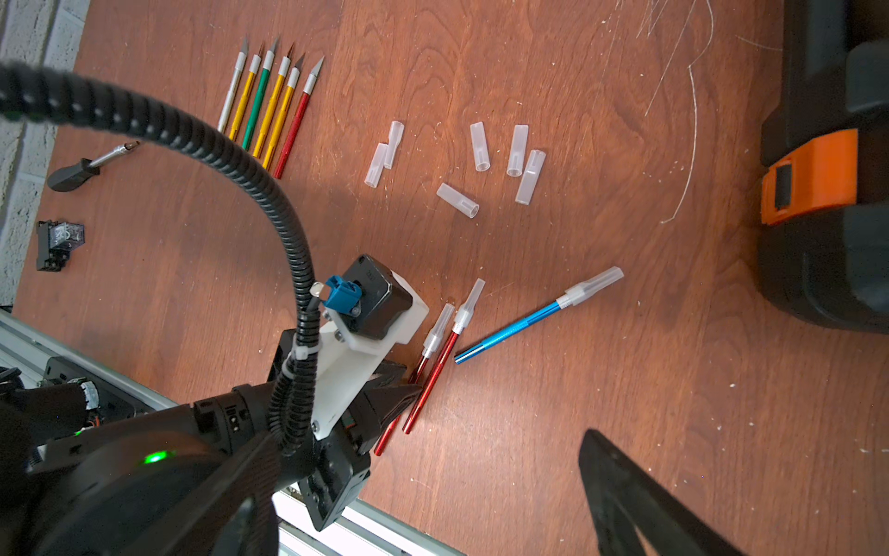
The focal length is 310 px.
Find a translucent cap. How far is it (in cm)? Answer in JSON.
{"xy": [436, 334], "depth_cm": 27.2}
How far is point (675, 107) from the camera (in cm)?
23.7
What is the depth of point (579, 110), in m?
0.259
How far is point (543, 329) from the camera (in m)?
0.251
